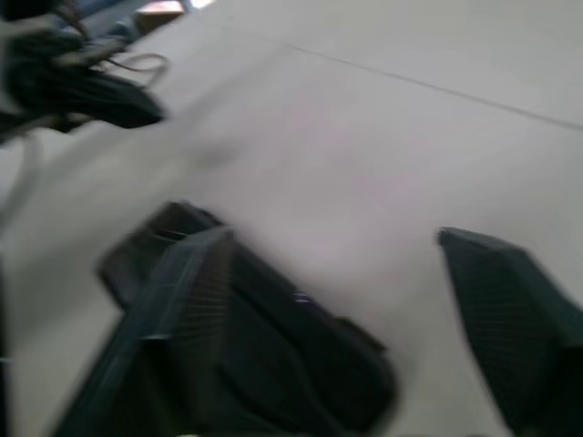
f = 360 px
> Point (519, 401) is how far from the camera? Roughly is fine.
68mm.
> I want the one farther from the camera, point (327, 307) or point (16, 114).
Point (16, 114).
> More than 30mm between the camera and point (539, 279)? Answer yes or no.
Yes.
> Give the depth of point (48, 106) relative to the camera. Roughly is fine.
256mm.
> Please tell me the depth of point (208, 268) as seen from the camera. Roughly is fine.
76mm.
